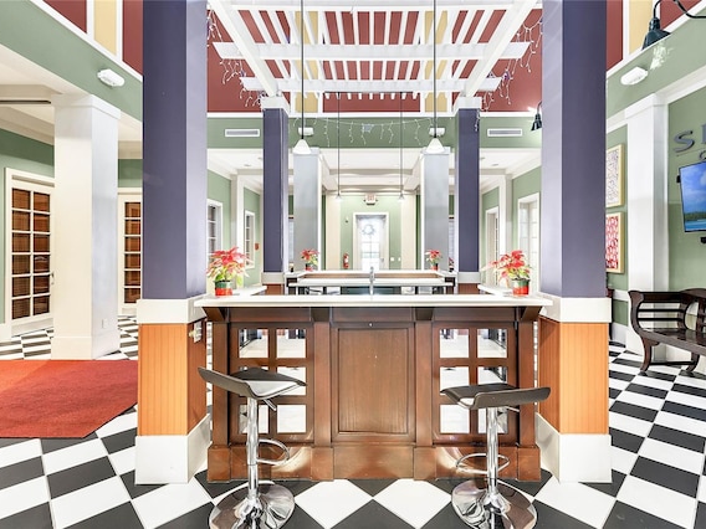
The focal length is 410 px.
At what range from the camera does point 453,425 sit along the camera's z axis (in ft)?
10.8

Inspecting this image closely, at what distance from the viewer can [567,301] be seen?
2437 mm

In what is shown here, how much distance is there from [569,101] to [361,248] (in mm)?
11028

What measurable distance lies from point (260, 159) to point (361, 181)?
11.5ft

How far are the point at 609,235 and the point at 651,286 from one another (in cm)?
134

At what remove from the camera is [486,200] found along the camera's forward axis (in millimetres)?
12204

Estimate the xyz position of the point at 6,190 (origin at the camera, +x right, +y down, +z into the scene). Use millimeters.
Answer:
(-5096, -1092, 6237)

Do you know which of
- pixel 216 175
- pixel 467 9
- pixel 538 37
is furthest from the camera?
pixel 216 175

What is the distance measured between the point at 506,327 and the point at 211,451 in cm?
199

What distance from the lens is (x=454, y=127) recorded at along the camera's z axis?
7.08 meters

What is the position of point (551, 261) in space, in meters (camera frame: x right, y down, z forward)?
(1.29, -0.02, 2.60)

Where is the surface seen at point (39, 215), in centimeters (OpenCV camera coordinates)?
(-520, -82, 700)

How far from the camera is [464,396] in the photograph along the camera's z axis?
2.10 metres

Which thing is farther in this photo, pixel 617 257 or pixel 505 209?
pixel 505 209

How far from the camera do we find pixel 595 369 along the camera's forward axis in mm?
2458

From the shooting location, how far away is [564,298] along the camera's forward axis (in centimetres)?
245

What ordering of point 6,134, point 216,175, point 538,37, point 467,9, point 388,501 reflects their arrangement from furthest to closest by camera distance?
point 216,175 > point 6,134 > point 538,37 > point 467,9 > point 388,501

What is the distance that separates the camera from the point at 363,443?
8.35ft

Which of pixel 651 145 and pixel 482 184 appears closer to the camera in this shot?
pixel 651 145

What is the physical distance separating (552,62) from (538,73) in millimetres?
5185

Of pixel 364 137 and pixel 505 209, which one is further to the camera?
pixel 505 209

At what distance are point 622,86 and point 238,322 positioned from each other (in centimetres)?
570

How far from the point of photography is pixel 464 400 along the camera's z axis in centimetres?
207
